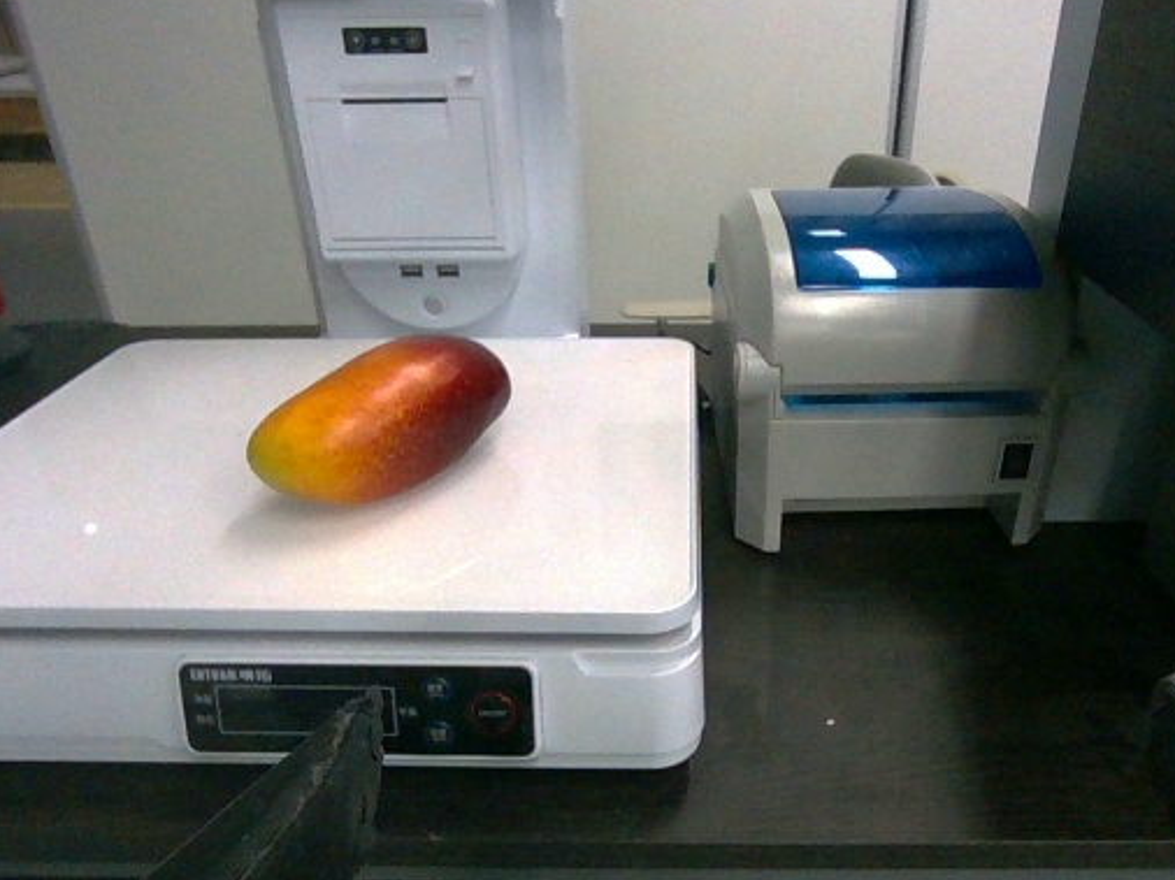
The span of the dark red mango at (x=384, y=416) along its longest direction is 111mm.
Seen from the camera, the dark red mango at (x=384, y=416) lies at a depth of 377mm.
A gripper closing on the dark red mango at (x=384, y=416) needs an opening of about 58mm.
